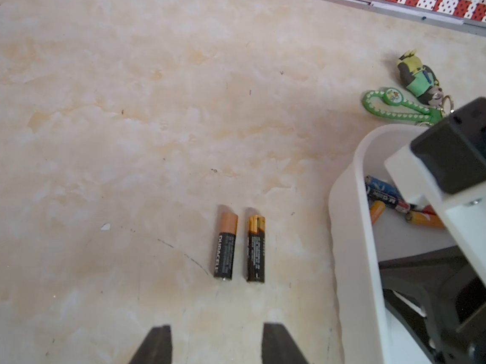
Q1. How far ahead of the fingertips is the green beaded trinket @ (398, 104), measured along the gripper's pointing direction (inches)?
A1. Roughly 10.1 inches

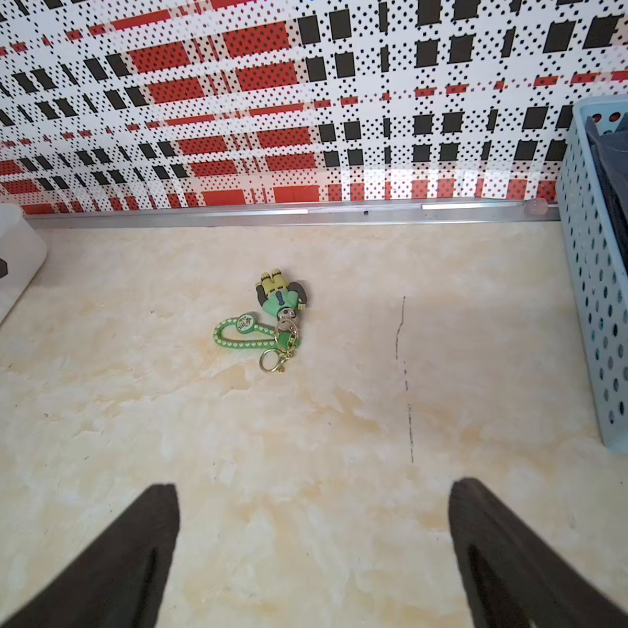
Q2. How far ahead of the fingertips is the blue basket @ (592, 336), measured along the gripper's pointing direction (inches)?
A2. Roughly 7.0 inches

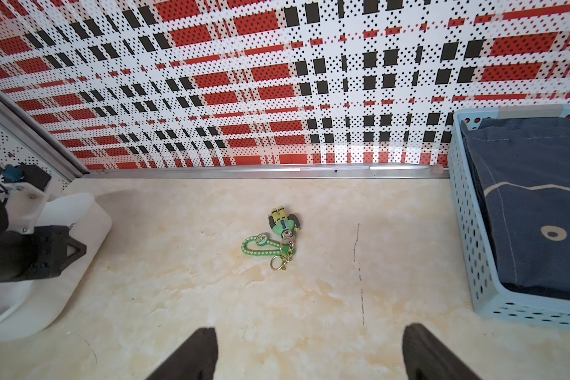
Q3. How far ahead of the fingertips is the light-blue basket @ (469, 239), measured along the gripper's pointing direction (inches)?
A3. Roughly 7.9 inches

